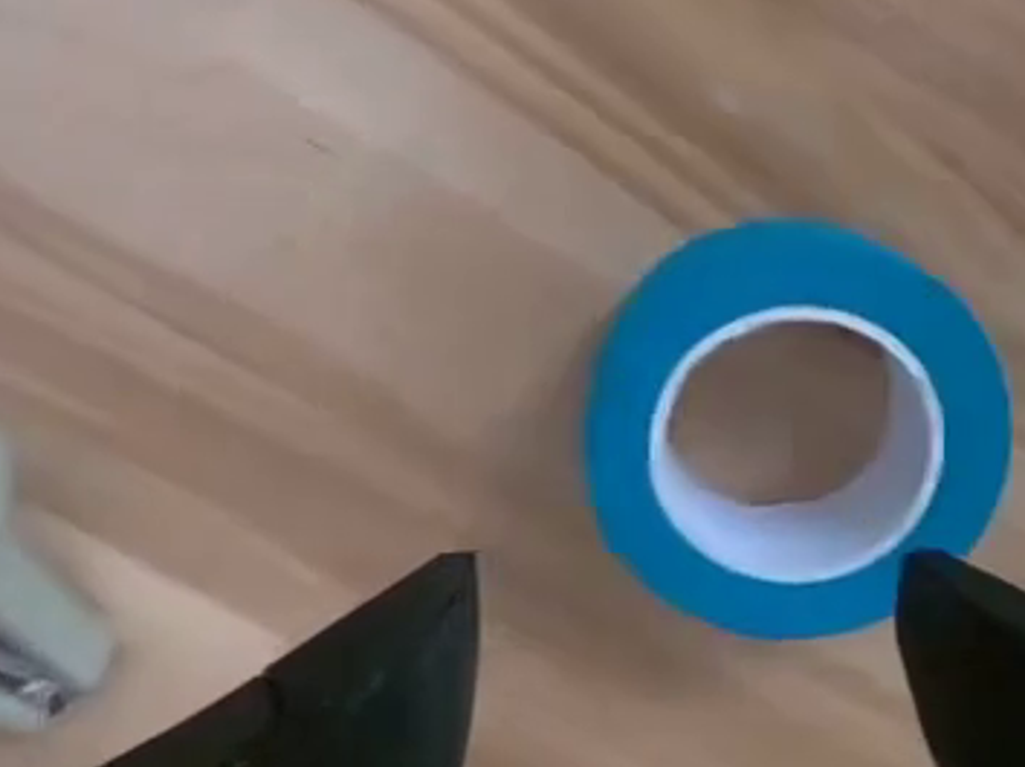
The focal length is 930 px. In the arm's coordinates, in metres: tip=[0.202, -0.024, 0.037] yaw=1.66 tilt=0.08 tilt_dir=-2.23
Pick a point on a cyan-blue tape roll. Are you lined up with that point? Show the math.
Cyan-blue tape roll: at (797, 426)
Where the gripper would land: (693, 468)
Error right in the image ~ 0.018 m
Error up in the image ~ 0.002 m
Image right, in the arm's axes = (cos(yaw), sin(yaw)) = (cos(1.66), sin(1.66)) = (-0.089, 0.996)
Image up, in the arm's axes = (-sin(yaw), cos(yaw)) = (-0.996, -0.089)
Move = error right * image right + error up * image up = 0.018 * (-0.089, 0.996) + 0.002 * (-0.996, -0.089) = (-0.004, 0.018) m
Target = tip + move = (0.202, -0.024) + (-0.004, 0.018) = (0.198, -0.006) m
Distance to move = sqrt((-0.004)**2 + 0.018**2) = 0.018 m
Lined up (within 0.02 m)? 0.018 < 0.02, so yes
